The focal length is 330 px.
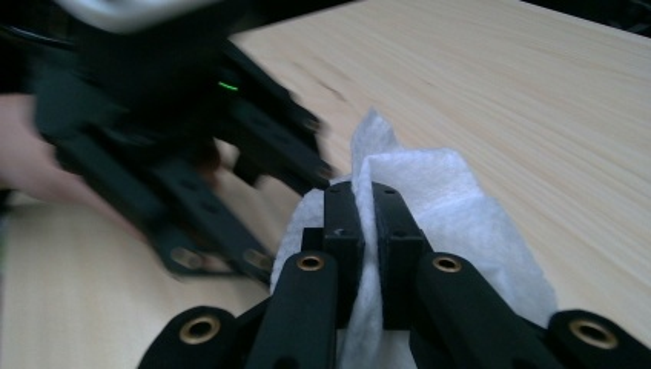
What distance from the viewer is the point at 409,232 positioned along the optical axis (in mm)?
90

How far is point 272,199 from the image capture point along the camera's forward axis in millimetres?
222

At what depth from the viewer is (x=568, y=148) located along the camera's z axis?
245 mm

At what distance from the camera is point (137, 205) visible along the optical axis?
83mm

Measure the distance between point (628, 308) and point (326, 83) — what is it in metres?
0.269

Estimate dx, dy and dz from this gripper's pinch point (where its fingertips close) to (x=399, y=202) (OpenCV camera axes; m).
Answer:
(0.016, -0.001, -0.002)

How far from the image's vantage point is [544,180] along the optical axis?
22.4 centimetres

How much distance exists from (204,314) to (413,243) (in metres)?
0.053

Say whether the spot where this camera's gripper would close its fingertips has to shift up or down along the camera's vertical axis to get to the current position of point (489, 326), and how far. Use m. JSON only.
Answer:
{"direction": "down", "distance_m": 0.020}

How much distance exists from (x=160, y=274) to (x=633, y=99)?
390 millimetres

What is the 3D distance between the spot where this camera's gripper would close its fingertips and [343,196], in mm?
5

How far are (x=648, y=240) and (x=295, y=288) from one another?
0.222m

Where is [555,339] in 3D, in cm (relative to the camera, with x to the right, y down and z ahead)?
(4.5, 3.0, 6.4)

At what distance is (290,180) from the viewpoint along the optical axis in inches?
5.38

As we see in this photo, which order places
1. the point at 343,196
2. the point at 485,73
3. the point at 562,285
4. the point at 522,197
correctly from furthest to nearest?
the point at 485,73
the point at 522,197
the point at 562,285
the point at 343,196

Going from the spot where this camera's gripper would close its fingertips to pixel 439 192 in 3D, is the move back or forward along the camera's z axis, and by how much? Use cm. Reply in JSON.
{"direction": "forward", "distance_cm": 4.0}

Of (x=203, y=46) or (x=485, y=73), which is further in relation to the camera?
(x=485, y=73)

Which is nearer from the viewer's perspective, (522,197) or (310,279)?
(310,279)

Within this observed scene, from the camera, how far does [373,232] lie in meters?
0.105

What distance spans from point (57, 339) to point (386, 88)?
294 mm

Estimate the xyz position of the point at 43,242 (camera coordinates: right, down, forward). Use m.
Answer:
(-0.174, 0.036, 0.205)

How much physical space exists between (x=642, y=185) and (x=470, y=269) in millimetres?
221

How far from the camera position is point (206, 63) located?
8.4 cm

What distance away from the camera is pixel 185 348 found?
61mm

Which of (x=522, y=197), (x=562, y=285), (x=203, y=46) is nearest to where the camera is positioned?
(x=203, y=46)

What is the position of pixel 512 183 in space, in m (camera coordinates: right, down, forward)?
(0.126, 0.000, 0.223)

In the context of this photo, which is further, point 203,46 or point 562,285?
point 562,285
